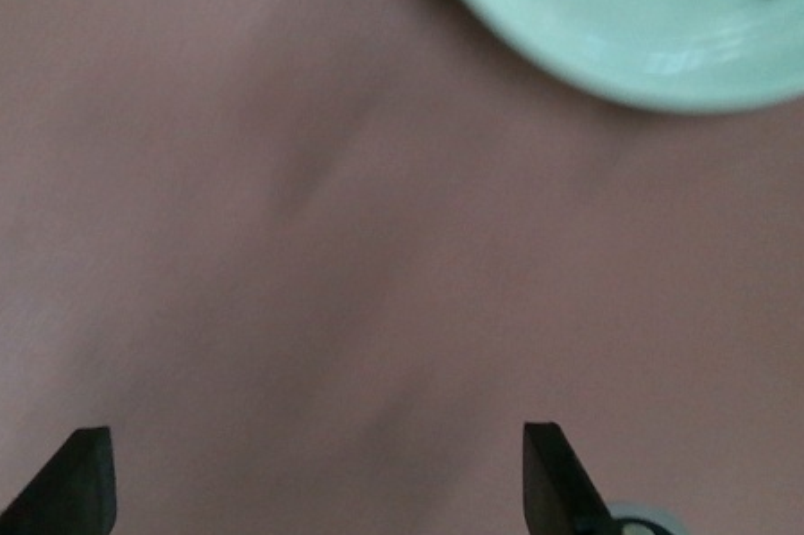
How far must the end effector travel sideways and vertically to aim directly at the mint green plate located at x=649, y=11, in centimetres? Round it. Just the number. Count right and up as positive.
10, 11
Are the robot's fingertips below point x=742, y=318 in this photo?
yes
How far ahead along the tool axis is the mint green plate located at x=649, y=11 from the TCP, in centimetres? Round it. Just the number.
6
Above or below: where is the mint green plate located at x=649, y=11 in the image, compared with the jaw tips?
above
